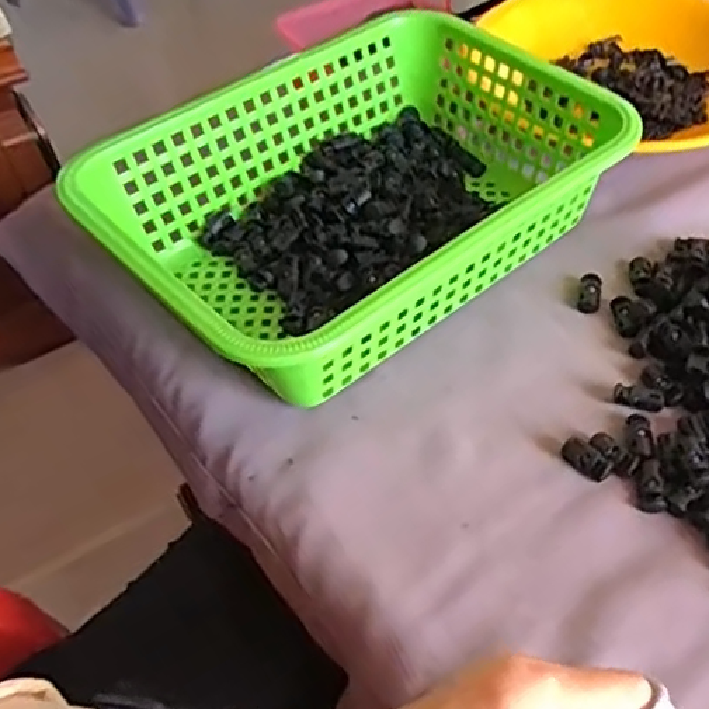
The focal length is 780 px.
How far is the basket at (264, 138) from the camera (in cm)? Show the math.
Endpoints: (189, 330), (564, 70)
Actual size ≈ 28.3 cm
Size in the image = √((564 - 189)² + (330 - 70)²) = 456 px
Distance = focal length · actual size / size in the image = 780 · 28.3 / 456 = 48.4 cm
